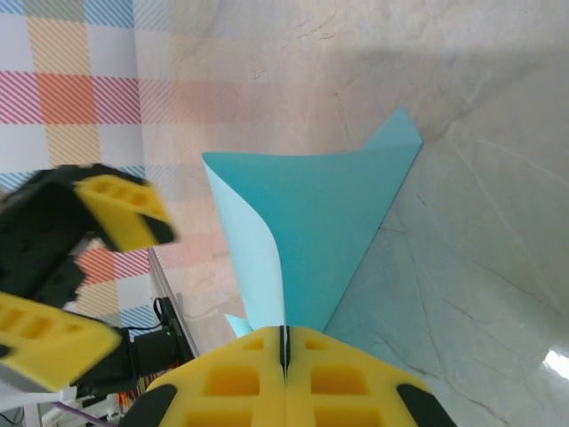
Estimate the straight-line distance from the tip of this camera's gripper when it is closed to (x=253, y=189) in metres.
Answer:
0.05

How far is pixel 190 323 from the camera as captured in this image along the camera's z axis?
18.83 inches

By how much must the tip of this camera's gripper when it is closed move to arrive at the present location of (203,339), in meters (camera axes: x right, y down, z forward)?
(-0.095, 0.116, 0.331)

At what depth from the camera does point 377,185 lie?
0.395 ft

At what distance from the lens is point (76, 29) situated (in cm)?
61.4

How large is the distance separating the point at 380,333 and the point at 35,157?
0.72 m

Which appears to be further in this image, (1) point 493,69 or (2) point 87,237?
(2) point 87,237

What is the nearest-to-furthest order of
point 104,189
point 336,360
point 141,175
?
point 336,360 < point 104,189 < point 141,175

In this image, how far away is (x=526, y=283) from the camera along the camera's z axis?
0.292 ft

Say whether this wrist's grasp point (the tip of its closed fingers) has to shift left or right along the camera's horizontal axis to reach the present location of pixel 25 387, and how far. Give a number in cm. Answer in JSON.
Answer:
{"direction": "left", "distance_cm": 12.3}

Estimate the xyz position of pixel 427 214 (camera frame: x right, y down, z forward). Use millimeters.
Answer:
(48, 0, 114)

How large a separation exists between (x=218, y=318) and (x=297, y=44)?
0.27 meters

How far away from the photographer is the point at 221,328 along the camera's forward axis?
0.34 metres

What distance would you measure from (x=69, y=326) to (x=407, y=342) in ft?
0.47

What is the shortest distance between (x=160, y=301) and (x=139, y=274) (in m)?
0.22

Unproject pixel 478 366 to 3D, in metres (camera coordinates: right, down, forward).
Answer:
(0.060, 0.045, 0.104)

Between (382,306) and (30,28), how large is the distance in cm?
72.9

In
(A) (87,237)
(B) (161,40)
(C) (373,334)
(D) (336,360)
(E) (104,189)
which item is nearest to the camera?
(D) (336,360)

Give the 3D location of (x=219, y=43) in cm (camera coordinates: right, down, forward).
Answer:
(-4.5, -12.7, 25.8)

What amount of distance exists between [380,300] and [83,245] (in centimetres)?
20.4

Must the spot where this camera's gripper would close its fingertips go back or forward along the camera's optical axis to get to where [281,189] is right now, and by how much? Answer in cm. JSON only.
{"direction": "forward", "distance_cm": 2.2}

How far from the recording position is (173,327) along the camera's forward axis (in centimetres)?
54.7

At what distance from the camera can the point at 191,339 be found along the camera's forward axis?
1.593 ft

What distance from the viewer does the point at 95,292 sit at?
77.8 cm

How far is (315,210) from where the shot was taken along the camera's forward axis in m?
0.12

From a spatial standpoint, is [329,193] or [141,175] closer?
[329,193]

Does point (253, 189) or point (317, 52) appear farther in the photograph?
point (317, 52)
